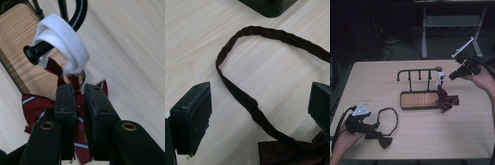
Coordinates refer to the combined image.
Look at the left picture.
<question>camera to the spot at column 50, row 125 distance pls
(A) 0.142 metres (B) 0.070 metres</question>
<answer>B</answer>
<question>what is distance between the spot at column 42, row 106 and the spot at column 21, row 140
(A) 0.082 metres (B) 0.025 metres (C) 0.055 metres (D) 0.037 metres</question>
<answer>A</answer>
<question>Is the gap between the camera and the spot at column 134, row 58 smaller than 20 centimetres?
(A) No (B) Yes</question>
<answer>A</answer>
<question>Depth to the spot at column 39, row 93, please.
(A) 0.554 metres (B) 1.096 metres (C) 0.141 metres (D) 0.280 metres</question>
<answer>D</answer>
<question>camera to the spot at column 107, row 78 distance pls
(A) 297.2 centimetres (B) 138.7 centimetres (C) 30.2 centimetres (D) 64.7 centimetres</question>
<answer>C</answer>
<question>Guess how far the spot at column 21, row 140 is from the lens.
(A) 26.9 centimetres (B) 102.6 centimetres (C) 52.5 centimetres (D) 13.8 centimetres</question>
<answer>A</answer>
